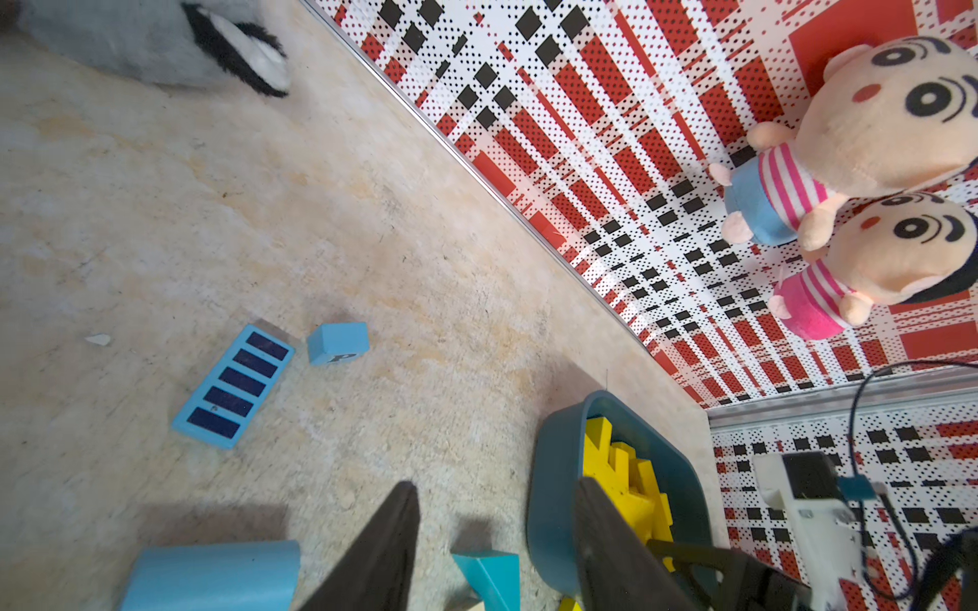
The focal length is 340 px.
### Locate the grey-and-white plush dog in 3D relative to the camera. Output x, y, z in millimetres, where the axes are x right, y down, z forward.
-174, -124, 175

